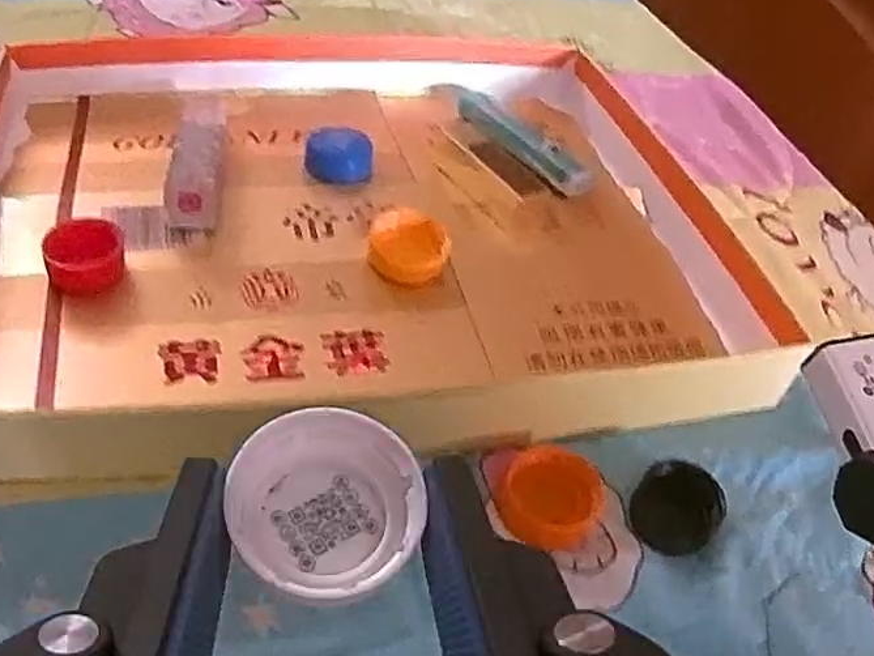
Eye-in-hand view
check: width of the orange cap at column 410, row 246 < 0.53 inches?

No

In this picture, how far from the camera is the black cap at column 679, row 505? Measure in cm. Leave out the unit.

22.3

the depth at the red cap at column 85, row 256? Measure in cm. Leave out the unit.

28.2

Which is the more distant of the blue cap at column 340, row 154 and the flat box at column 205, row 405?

blue cap

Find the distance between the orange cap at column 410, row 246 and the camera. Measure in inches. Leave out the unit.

11.7

